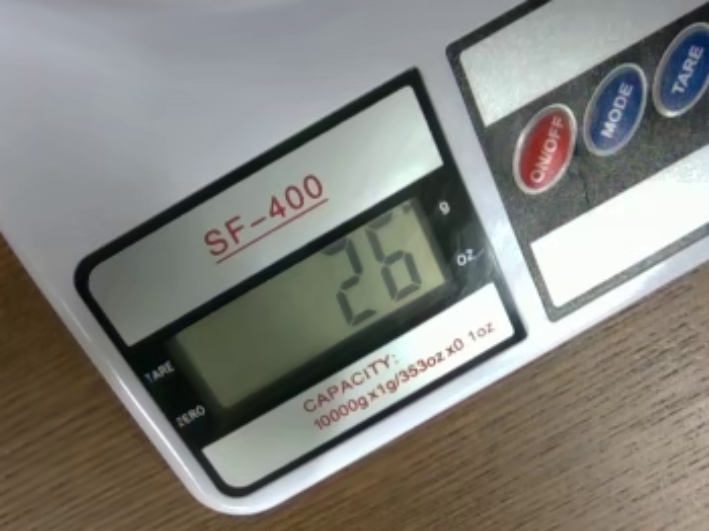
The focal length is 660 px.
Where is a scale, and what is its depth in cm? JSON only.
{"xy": [333, 189], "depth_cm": 11.4}
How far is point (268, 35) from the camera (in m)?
0.10
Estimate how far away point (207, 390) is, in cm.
12.3
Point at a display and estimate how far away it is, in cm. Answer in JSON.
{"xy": [373, 272], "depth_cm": 12.1}
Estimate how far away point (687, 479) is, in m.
0.16
